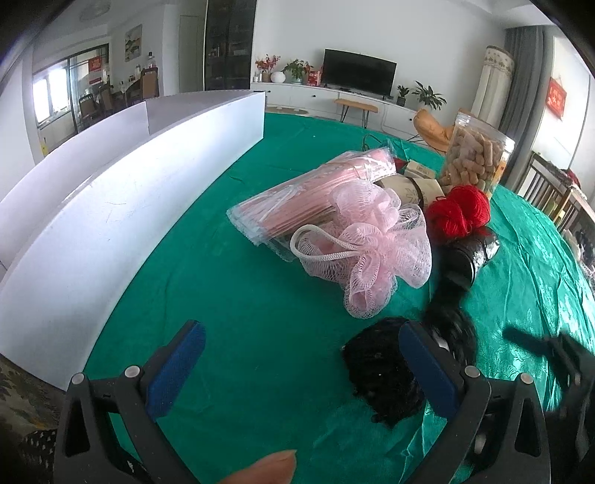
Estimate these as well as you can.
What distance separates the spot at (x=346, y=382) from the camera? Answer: approximately 12.9 cm
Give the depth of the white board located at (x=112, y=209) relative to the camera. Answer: approximately 12.9 cm
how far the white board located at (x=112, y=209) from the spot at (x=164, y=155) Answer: approximately 7.3 cm
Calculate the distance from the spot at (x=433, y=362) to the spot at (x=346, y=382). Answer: approximately 7.5 cm
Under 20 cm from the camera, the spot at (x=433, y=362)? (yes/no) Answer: yes
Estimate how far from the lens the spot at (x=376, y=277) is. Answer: approximately 13.5 cm
